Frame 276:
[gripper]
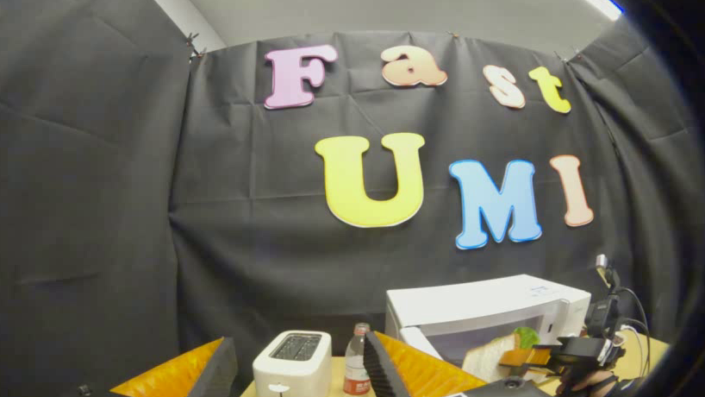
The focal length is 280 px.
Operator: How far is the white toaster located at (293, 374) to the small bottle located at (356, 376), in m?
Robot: 0.165 m
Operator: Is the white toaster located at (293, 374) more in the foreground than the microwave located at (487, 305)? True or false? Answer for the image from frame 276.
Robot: true
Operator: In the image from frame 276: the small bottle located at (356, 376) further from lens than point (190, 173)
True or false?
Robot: false
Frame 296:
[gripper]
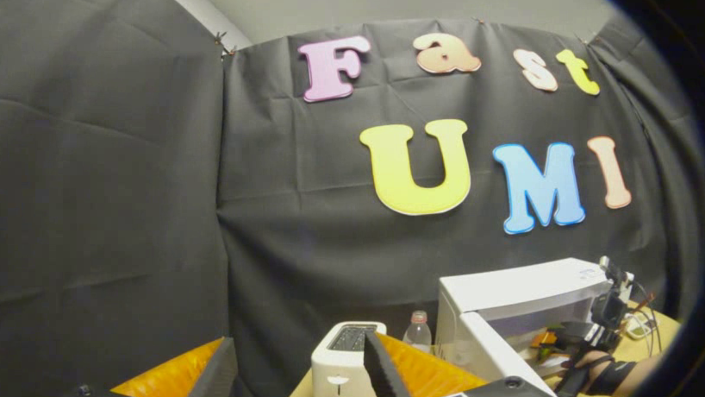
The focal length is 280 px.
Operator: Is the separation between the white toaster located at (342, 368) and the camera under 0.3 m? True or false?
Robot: false
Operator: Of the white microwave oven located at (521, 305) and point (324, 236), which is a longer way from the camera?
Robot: point (324, 236)
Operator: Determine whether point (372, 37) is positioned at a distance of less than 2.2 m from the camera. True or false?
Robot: true
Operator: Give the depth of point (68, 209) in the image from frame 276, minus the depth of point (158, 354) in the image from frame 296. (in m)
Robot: -0.078 m
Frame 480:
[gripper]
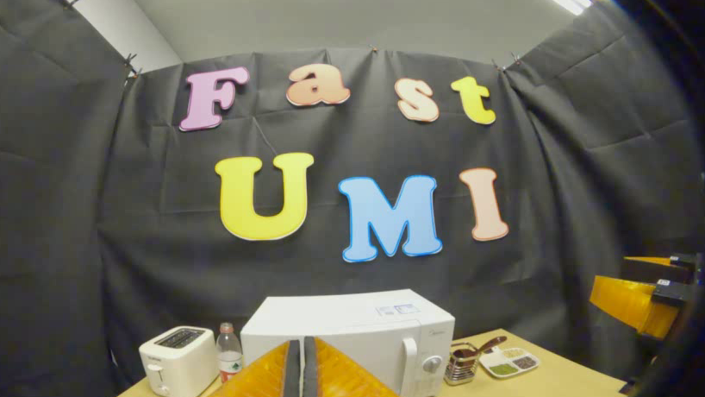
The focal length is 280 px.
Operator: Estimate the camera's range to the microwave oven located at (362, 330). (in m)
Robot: 0.474 m
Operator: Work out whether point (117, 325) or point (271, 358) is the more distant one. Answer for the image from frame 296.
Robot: point (271, 358)
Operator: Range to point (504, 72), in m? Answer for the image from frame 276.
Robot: 1.027 m
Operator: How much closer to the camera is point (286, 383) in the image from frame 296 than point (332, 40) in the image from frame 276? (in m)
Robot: 0.266 m
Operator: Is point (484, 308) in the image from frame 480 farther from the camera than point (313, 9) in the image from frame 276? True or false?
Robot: false
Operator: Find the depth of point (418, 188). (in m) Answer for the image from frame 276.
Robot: 0.857 m
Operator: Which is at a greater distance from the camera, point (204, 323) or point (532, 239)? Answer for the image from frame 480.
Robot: point (532, 239)
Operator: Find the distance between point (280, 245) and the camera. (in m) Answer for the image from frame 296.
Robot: 0.817 m
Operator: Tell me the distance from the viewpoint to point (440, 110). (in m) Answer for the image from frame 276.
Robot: 0.952 m
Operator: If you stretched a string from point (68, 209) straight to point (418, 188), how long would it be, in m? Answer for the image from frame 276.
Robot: 0.970 m
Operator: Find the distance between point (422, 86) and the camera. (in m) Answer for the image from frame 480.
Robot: 1.163 m
